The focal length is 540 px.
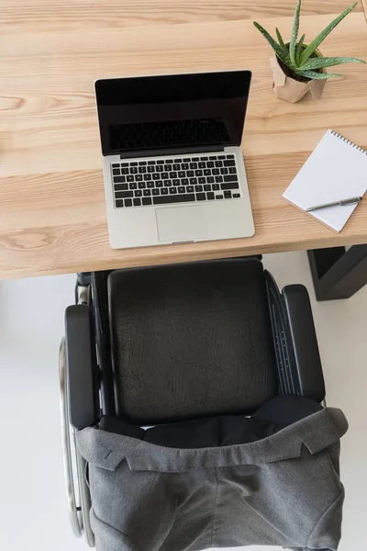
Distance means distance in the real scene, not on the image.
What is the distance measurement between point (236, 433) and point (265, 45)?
839mm

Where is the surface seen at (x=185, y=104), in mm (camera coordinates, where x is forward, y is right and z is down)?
(1003, 4, -316)

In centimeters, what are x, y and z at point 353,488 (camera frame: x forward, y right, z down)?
(163, 51, 64)

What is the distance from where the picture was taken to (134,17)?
1.21 meters

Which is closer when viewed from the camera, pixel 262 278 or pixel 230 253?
pixel 230 253

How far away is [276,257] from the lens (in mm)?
1781

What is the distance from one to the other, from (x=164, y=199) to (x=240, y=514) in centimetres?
60

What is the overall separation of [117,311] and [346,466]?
2.94ft

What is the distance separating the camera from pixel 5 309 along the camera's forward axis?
169cm

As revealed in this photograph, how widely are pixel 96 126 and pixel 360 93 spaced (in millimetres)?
581

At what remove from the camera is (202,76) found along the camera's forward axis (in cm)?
95

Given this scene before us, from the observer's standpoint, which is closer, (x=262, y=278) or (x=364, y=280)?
(x=262, y=278)

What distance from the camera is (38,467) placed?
1585 millimetres

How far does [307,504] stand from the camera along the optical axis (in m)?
0.84

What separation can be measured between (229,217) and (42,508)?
1.04 meters

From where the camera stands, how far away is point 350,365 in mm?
1717

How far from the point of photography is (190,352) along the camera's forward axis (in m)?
1.27

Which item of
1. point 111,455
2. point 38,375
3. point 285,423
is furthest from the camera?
point 38,375

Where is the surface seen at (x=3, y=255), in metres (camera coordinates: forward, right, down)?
(1.04, -0.35, -0.04)

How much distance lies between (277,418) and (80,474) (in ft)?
1.34

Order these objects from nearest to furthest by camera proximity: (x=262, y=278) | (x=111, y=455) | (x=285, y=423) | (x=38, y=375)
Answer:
(x=111, y=455), (x=285, y=423), (x=262, y=278), (x=38, y=375)

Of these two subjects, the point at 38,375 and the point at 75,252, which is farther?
the point at 38,375

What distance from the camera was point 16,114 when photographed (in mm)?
1126
